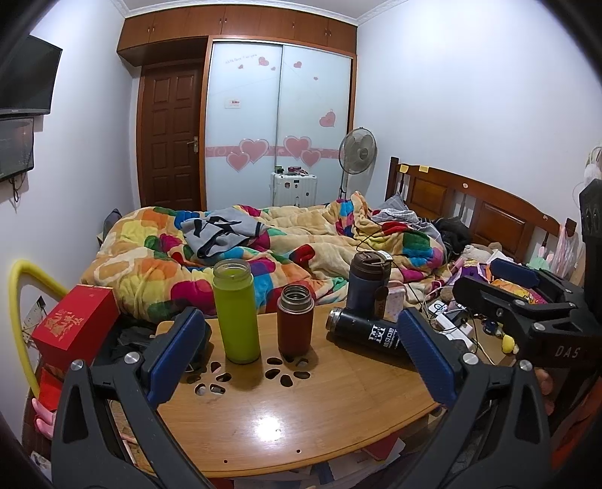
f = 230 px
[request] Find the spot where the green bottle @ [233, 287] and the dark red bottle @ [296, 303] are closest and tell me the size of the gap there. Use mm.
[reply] 33
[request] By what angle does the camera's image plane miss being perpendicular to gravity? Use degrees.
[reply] 68
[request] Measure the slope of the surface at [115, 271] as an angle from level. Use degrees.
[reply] 14
